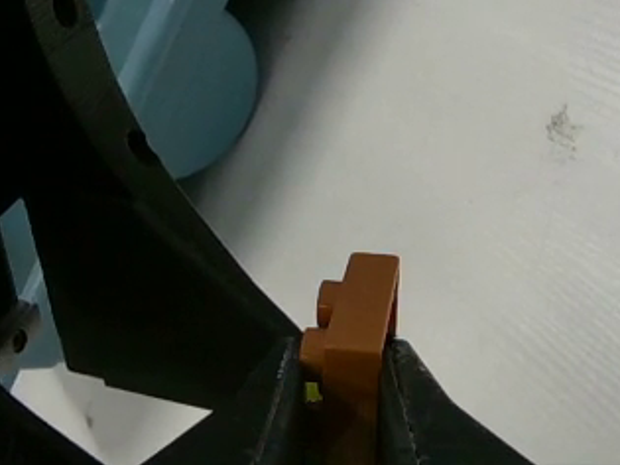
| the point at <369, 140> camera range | 37.7 cm |
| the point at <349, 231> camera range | 37.2 cm |
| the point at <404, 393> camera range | 10.9 cm |
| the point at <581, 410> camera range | 26.9 cm |
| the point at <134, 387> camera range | 19.7 cm |
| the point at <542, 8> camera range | 32.0 cm |
